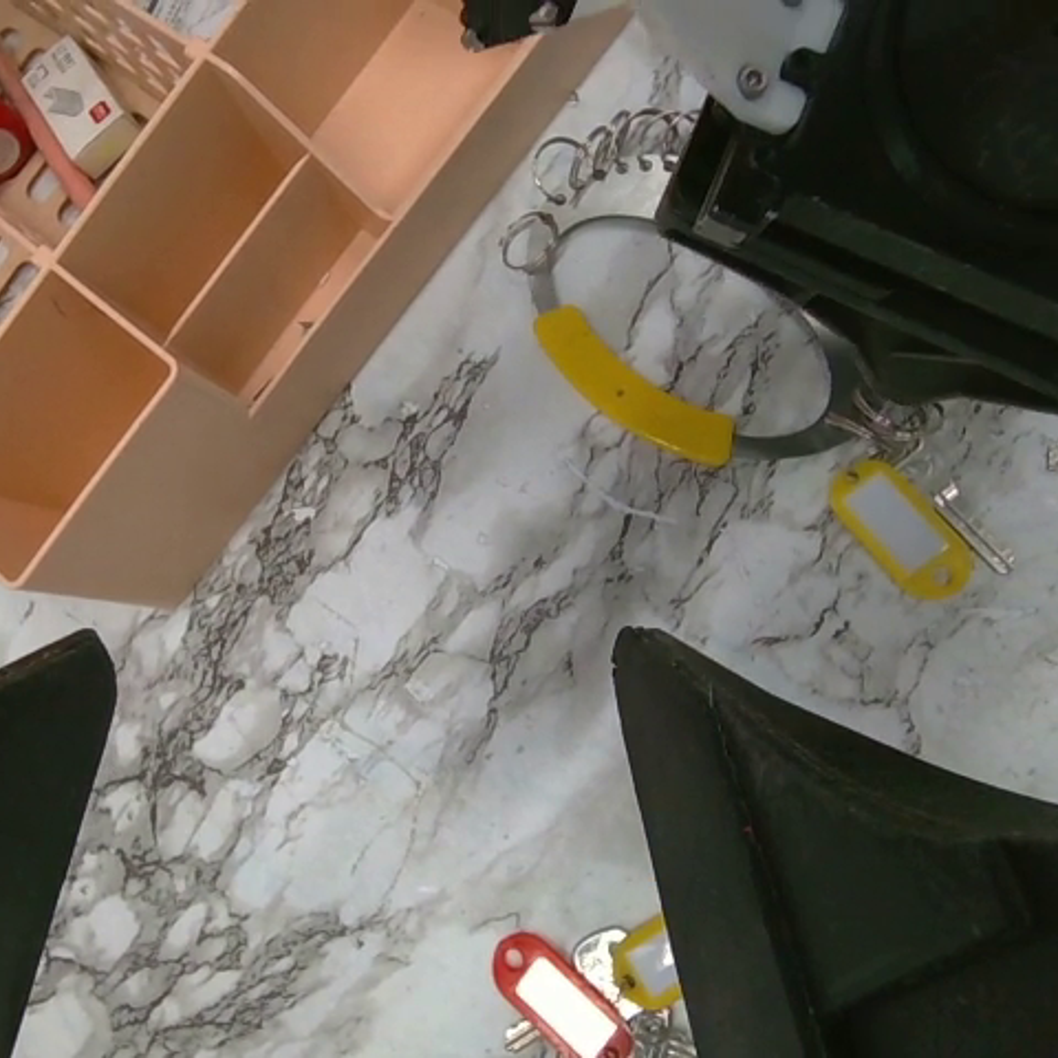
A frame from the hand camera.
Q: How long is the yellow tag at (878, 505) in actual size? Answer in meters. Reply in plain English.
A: Around 0.048 metres, longest side.
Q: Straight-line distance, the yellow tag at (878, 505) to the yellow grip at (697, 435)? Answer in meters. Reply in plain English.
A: About 0.059 metres, straight-line.
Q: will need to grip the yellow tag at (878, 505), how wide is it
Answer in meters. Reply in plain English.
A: I'd estimate 0.023 metres.
